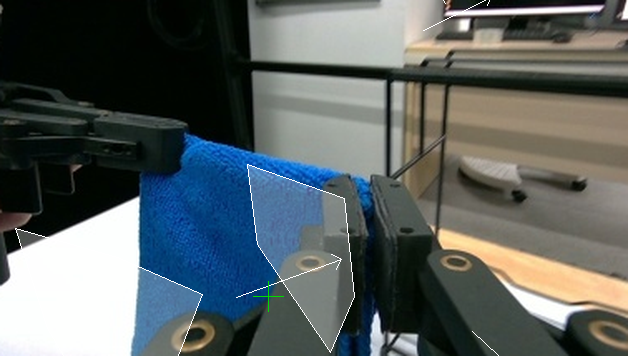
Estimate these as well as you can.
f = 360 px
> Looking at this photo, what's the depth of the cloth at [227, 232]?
About 16.9 cm
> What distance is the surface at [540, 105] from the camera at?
About 122.0 cm
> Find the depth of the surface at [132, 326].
About 39.2 cm
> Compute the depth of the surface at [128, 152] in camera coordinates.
About 17.6 cm
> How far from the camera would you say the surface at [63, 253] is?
About 52.8 cm
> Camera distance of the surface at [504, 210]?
About 164.0 cm
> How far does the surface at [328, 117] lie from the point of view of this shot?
About 176.3 cm
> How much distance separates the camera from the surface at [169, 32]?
About 153.4 cm
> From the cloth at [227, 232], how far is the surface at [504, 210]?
About 174.3 cm
